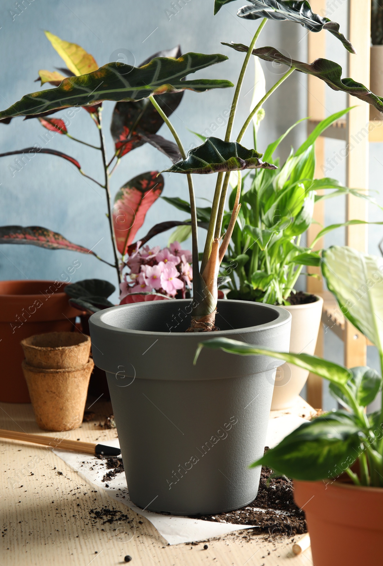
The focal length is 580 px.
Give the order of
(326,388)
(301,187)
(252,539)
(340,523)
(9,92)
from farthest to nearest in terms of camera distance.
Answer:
(326,388) > (9,92) > (301,187) > (252,539) > (340,523)

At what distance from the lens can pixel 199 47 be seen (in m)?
1.42

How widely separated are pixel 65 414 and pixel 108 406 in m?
0.14

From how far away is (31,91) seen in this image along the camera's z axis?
4.64 ft

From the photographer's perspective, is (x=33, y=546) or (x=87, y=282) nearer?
(x=33, y=546)

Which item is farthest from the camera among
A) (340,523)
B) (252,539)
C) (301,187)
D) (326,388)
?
(326,388)

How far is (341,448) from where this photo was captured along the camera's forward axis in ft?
1.27

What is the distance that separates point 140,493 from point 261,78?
0.71 meters

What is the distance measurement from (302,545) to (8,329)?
2.10 ft

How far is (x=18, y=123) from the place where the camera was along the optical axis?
4.48 feet

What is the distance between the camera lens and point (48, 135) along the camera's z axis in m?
1.40

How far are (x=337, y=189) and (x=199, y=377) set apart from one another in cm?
82

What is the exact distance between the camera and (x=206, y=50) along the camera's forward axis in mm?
1421

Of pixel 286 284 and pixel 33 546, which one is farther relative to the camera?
pixel 286 284

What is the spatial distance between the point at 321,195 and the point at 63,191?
0.62m

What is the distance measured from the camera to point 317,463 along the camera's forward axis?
38cm

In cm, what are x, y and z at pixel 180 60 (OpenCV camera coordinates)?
(-1, -23, 59)

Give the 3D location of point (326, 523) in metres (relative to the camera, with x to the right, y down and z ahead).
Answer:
(0.10, 0.18, 0.42)

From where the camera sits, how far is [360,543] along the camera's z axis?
0.41m

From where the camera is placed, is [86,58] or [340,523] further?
[86,58]

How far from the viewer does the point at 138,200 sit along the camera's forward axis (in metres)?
1.09

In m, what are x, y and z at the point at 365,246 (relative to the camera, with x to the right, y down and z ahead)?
(0.37, -0.08, 1.21)

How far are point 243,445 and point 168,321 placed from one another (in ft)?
0.68
